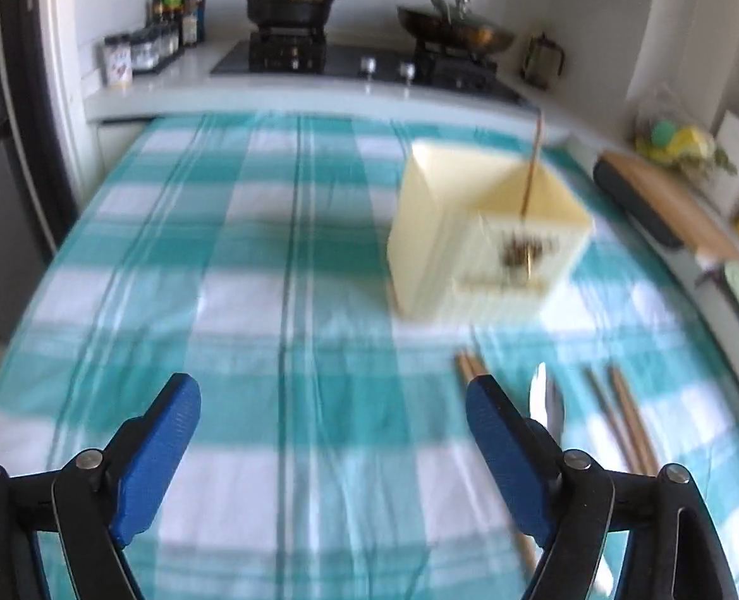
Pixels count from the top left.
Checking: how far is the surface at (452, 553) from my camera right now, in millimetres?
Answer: Looks like 219 mm.
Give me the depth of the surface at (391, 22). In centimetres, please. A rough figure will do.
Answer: Approximately 100 cm.
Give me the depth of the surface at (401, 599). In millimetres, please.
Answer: I'd estimate 193 mm.
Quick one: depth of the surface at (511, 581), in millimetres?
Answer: It's 205 mm away.
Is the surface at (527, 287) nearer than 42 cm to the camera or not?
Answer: Yes
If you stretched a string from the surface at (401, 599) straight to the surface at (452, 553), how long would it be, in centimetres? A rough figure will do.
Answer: Straight line: 5 cm.
